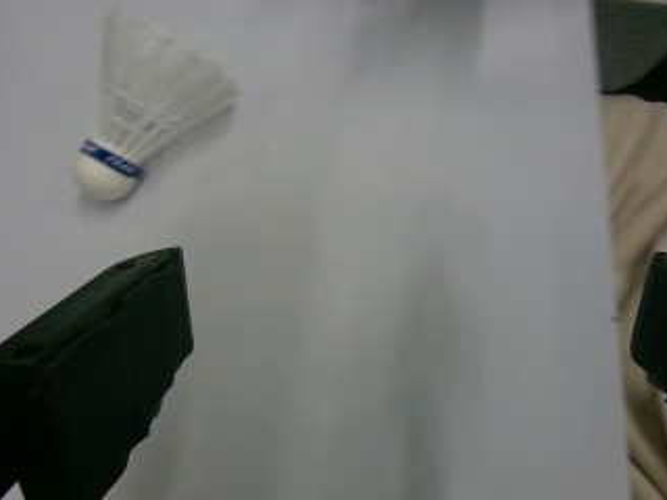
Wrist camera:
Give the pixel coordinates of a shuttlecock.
(x=140, y=107)
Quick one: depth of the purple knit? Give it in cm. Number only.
not visible
